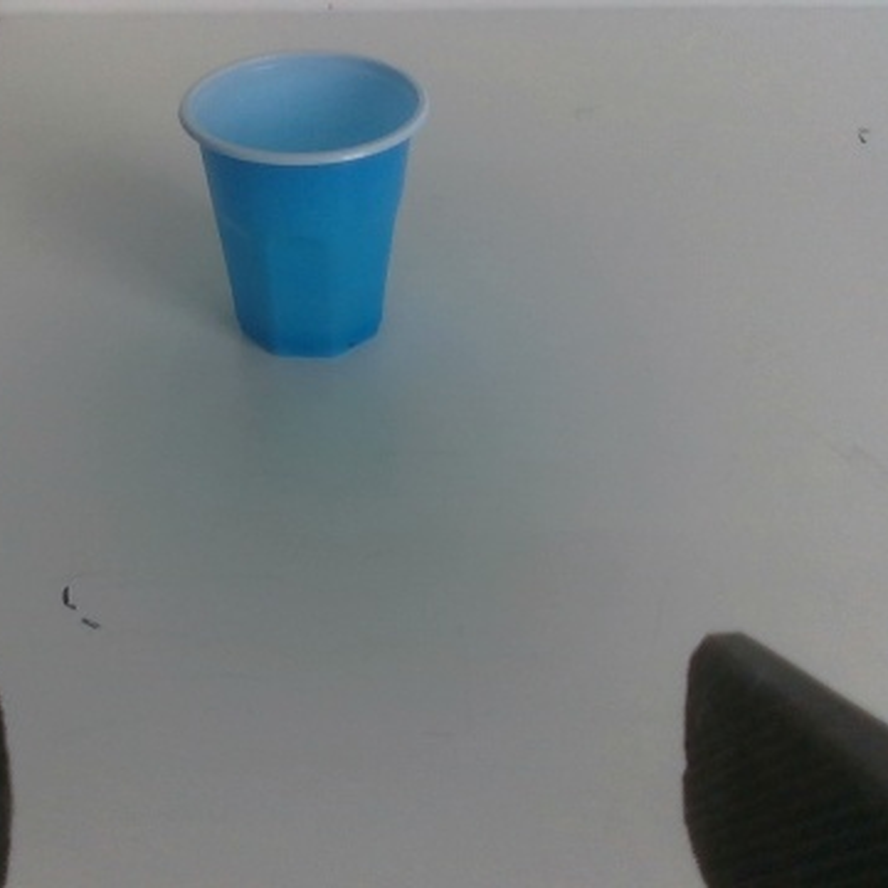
Gripper frame: the cup at (299, 203)'s up/down offset from the tool axis? Answer in cm. No need to be exact.
Answer:
Move 2 cm up.
How far is the cup at (299, 203) in front of your fingers, counting only the direction they point? Answer in cm. No need to be exact.
Answer:
The cup at (299, 203): 23 cm.
What's the left-right separation from the fingertips to the cup at (299, 203)? Answer in cm. No need to be exact.
Answer:
Just about 1 cm to the left.
